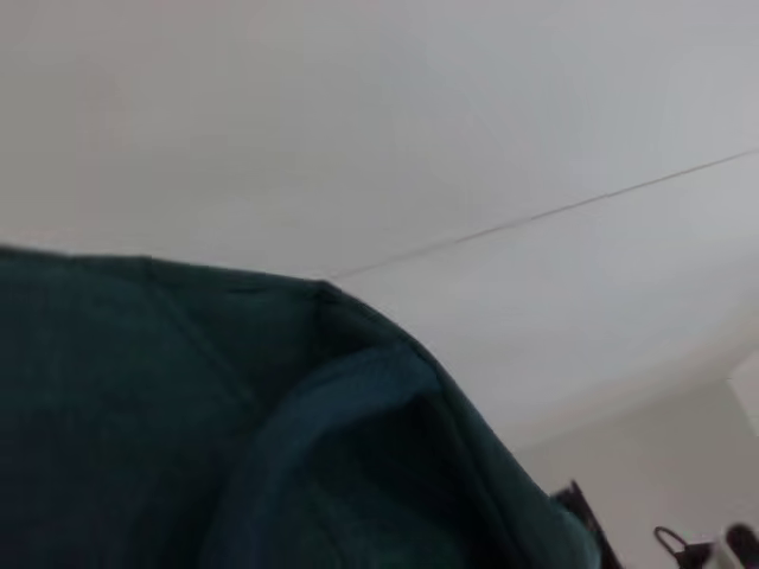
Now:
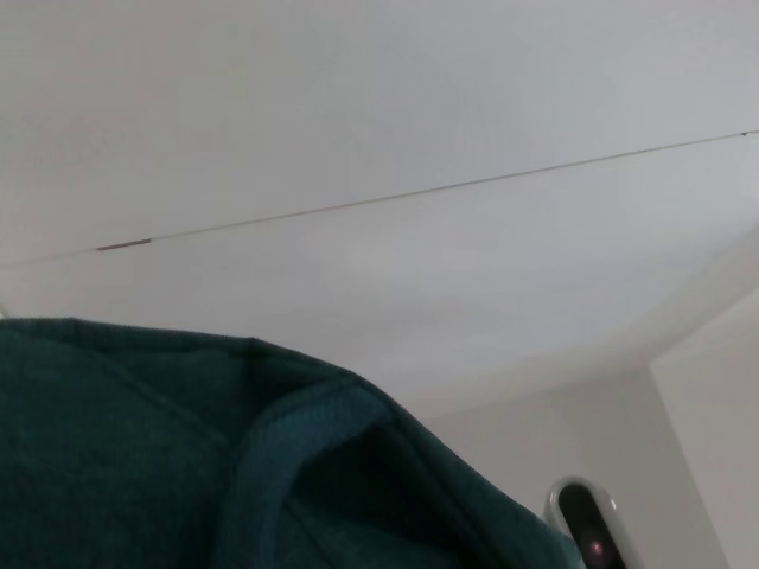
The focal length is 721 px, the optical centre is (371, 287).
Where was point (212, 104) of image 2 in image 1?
[266, 187]
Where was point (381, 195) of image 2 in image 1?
[433, 245]
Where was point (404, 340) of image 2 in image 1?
[473, 380]
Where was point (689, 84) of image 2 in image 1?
[728, 101]
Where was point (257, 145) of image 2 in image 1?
[311, 216]
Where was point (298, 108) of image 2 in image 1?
[345, 178]
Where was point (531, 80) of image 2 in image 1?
[568, 120]
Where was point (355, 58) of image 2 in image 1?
[394, 126]
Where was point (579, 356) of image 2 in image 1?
[655, 376]
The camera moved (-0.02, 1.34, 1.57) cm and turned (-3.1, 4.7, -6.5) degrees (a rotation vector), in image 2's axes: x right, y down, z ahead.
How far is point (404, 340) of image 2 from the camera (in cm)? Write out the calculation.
Match in image 1: (473, 380)
Lens distortion: small
Corrected for the turn = (473, 380) rotated by (3.1, -4.7, 6.5) degrees = (404, 348)
Shift in y = 348 − 340 = 8 px, too small to triangulate
Depth ≈ 109.6 cm
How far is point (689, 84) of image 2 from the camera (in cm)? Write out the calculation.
Match in image 1: (728, 101)
Lens distortion: small
Corrected for the turn = (728, 101) rotated by (3.1, -4.7, 6.5) degrees = (682, 104)
Shift in y = 104 − 84 = 20 px
Pixels from centre = 104 − 287 = -183 px
Depth = (focal length × move down − pixels from centre × move ahead) / shift = (721 × 1.34 − (-183) × 1.57) / 20 = (966.14 − (-287.31)) / 20 = 1253.45 / 20 = 62.7 cm
